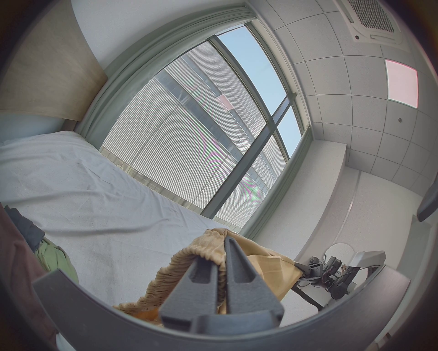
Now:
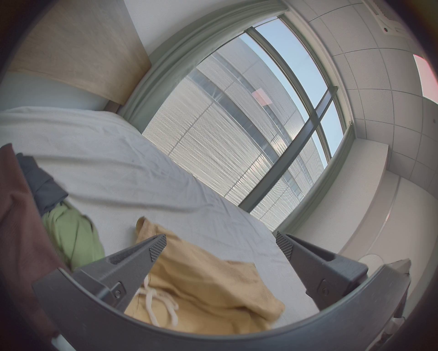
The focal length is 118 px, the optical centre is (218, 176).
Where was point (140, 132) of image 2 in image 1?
[98, 148]
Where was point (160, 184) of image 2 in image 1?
[114, 207]
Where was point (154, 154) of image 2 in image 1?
[109, 173]
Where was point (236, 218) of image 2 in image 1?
[194, 228]
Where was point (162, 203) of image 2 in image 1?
[116, 226]
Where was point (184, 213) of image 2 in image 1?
[136, 232]
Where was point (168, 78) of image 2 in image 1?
[123, 94]
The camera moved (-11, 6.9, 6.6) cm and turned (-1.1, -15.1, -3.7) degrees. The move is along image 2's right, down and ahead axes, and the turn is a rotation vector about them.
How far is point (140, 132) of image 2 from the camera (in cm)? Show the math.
In image 1: (98, 148)
Lens distortion: too large to triangulate
Estimated depth ≈ 80.4 cm
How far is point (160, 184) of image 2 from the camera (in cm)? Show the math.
In image 1: (114, 207)
Lens distortion: too large to triangulate
Estimated depth ≈ 44.9 cm
